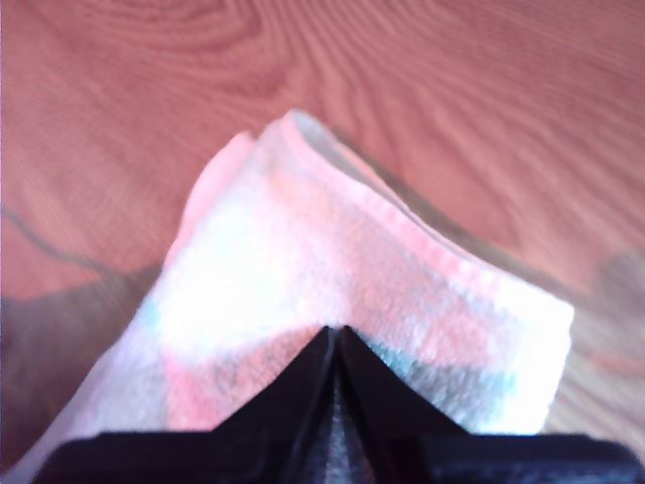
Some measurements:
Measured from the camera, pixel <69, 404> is 17.4 cm away.
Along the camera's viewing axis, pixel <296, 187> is 15.1 cm out.
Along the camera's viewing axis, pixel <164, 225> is 18.0 cm out.
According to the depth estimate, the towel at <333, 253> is 14.0 cm from the camera.
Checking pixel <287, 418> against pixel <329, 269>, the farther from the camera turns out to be pixel <329, 269>.
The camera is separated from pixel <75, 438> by 15.9 cm.
